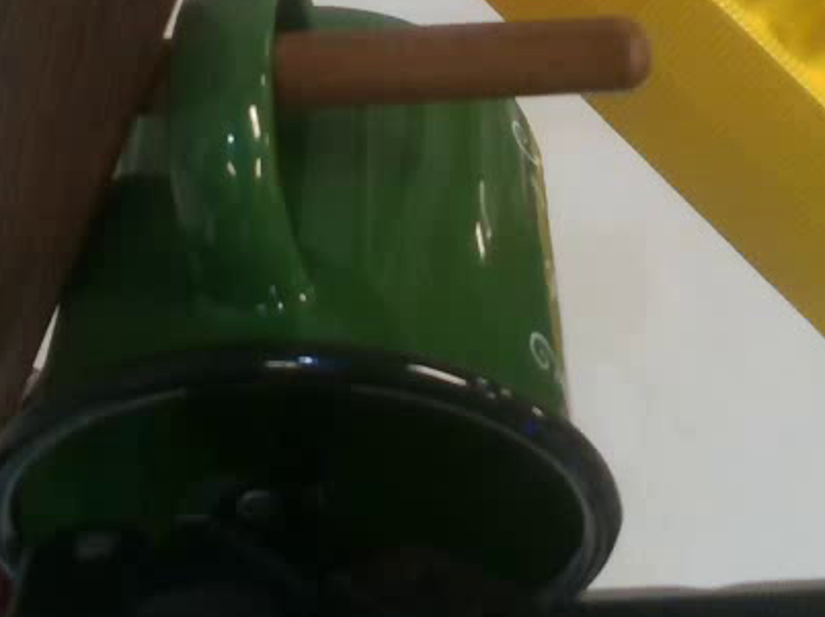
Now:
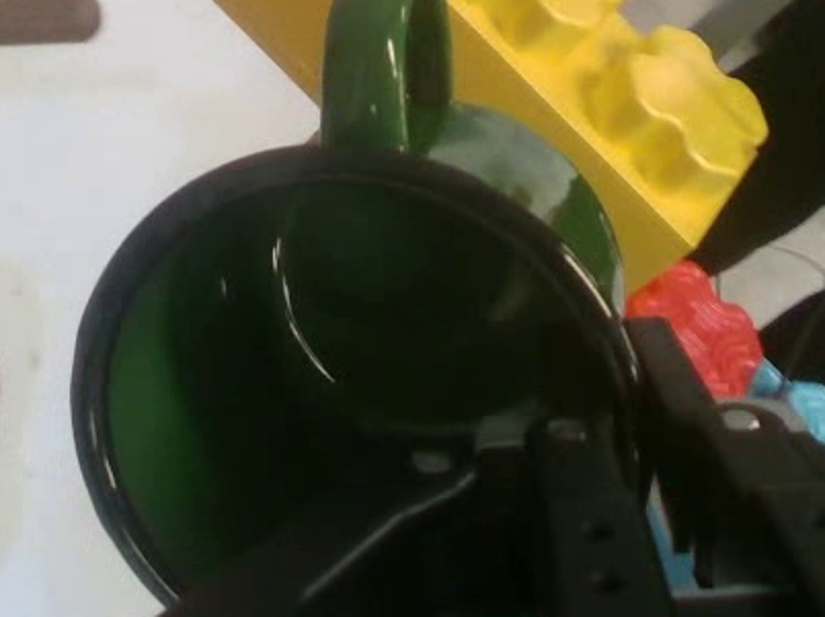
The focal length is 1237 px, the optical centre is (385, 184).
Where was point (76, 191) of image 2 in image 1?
hidden
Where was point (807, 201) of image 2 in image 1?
out of view
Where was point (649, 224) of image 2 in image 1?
out of view
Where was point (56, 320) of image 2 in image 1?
hidden
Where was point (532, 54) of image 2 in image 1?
[821, 66]
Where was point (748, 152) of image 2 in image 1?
out of view
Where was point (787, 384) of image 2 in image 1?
out of view
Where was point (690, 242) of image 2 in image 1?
out of view
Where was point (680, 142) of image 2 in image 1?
out of view
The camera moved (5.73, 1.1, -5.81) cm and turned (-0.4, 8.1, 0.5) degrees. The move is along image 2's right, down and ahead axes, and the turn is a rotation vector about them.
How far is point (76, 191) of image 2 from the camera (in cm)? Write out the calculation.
Match in image 1: hidden, so can't triangulate
Depth ≈ 54.2 cm
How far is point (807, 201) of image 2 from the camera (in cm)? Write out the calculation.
Match in image 1: out of view, so can't triangulate
Depth ≈ 102.0 cm
